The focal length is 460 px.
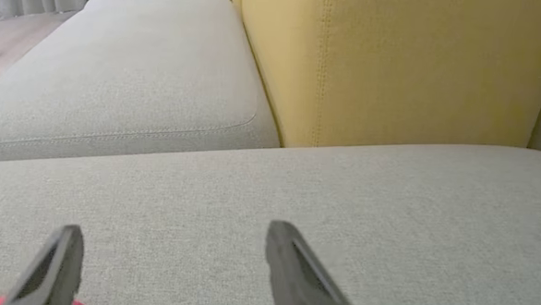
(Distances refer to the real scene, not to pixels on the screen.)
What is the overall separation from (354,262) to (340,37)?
0.330 metres

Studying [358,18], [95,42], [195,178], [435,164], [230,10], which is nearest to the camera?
[195,178]

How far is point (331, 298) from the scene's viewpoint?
85 millimetres

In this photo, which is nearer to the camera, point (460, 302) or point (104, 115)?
point (460, 302)

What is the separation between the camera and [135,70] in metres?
0.796

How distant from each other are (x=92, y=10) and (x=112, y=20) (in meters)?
0.281

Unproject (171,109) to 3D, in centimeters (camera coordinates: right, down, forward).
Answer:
(-15.1, -6.7, 68.9)

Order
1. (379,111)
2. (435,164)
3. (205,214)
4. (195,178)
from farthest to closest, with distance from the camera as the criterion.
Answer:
(379,111) > (435,164) > (195,178) > (205,214)

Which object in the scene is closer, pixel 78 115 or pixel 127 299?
pixel 127 299

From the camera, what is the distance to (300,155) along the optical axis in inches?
20.00

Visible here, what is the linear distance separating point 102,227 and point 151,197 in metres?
0.059

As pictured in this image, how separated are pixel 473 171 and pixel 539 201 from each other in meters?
0.066

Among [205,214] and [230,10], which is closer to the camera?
[205,214]

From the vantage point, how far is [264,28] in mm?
940

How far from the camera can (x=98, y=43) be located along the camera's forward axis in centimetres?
95.5

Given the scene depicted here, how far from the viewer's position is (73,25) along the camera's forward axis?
48.63 inches

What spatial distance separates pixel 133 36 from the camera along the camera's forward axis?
3.311 feet

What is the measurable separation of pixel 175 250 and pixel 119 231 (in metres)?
0.055

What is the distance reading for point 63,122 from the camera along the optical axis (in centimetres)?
65.4

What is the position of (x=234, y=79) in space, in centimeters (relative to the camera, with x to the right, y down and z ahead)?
(-6.6, -12.9, 82.2)

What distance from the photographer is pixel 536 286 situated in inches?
13.07

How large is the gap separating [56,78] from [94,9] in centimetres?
76.2

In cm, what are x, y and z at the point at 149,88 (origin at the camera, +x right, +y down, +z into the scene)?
(-19.9, -10.7, 73.9)
